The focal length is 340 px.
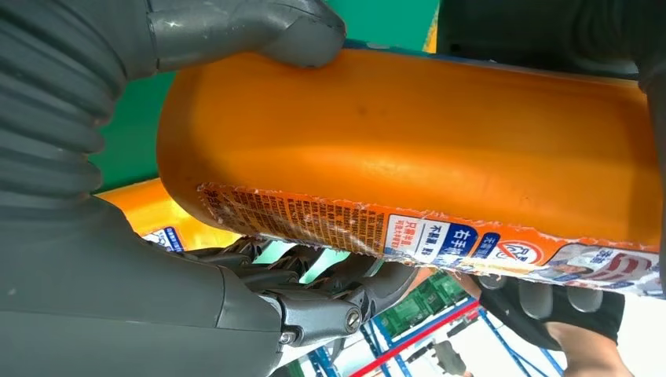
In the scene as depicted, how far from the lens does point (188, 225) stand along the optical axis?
12.06 inches

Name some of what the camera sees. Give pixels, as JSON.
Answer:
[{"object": "bottle", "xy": [409, 148]}]

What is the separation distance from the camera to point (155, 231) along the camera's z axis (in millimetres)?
292
